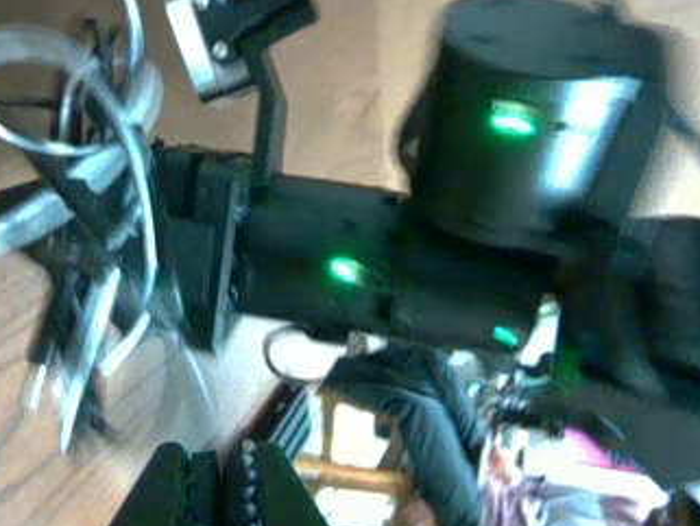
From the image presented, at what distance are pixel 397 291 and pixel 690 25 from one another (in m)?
0.696

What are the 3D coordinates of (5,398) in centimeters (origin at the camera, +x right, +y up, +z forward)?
(-16.9, -6.7, 32.8)

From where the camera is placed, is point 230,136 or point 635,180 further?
point 230,136

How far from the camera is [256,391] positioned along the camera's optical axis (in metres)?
0.624

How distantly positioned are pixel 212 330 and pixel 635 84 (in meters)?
0.143

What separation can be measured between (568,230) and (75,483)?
0.307 meters

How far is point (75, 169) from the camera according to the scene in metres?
0.225

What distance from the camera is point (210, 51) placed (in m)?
0.245

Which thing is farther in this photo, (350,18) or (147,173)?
(350,18)

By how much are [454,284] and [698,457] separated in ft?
0.284

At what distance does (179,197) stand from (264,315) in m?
0.055

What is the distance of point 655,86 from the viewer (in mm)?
201

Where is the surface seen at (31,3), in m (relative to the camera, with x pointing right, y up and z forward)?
(-0.153, 0.126, 0.317)

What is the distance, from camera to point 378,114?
2.998ft

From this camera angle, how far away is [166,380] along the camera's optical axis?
477 millimetres

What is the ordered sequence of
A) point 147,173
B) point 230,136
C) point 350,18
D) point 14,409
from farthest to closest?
point 350,18 → point 230,136 → point 14,409 → point 147,173

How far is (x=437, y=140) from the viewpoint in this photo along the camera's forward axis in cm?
21.8

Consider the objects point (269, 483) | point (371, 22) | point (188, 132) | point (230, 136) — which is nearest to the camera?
point (269, 483)

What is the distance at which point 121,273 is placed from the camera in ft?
0.782

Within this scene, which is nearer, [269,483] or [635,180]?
[269,483]

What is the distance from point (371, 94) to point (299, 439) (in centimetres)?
42.7

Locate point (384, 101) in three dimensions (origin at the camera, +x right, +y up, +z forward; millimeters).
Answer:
(41, 206, 916)

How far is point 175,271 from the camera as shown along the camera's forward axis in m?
0.233
